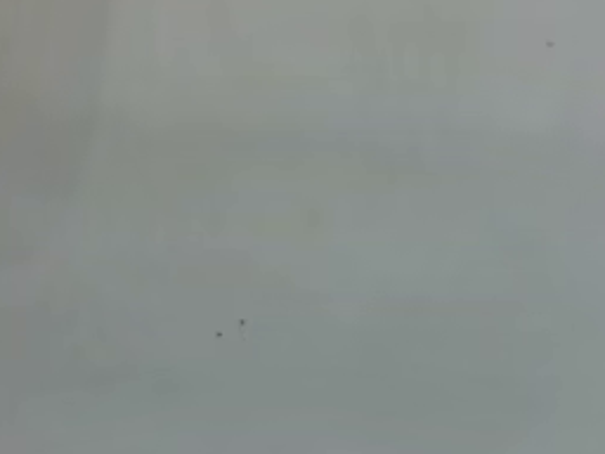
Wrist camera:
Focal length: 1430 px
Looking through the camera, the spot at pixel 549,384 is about 0.46 m away.
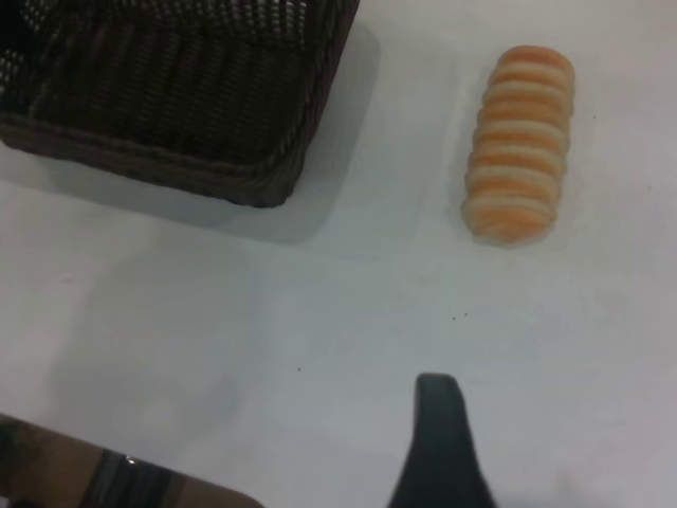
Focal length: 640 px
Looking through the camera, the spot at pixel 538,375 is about 0.42 m away.
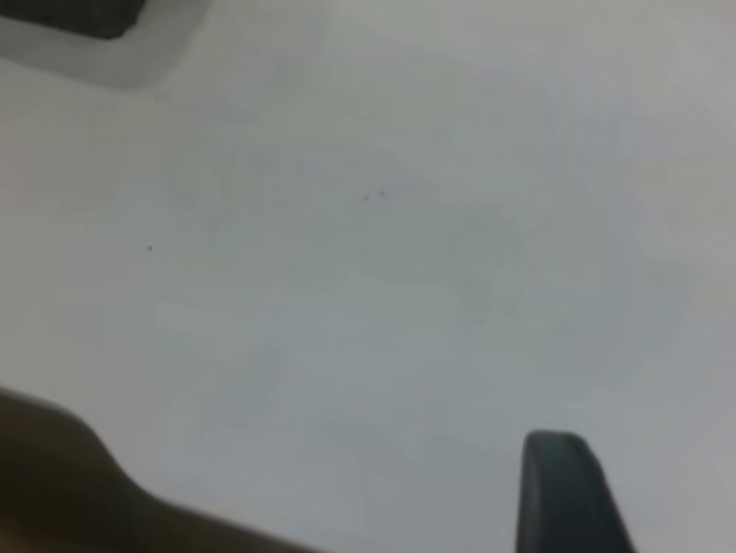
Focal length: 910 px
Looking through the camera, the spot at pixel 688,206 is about 0.48 m away.
